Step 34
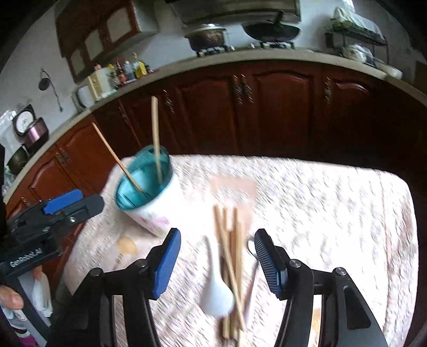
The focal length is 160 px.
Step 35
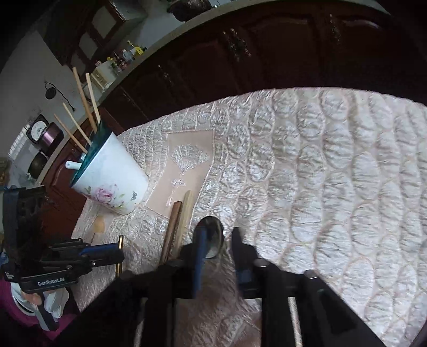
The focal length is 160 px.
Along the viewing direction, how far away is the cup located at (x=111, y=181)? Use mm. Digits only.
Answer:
201
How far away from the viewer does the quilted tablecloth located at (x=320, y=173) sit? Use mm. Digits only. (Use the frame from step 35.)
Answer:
126
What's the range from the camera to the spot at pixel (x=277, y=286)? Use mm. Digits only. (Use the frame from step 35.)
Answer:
59
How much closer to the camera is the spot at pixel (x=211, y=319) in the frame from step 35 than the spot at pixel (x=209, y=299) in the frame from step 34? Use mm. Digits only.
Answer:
91
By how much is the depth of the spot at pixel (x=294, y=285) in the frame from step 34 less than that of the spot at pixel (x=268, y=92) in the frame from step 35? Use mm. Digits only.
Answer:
99
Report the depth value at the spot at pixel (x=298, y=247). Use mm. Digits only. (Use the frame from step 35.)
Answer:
113
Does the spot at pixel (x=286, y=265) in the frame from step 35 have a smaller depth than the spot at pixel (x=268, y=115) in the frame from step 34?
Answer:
Yes
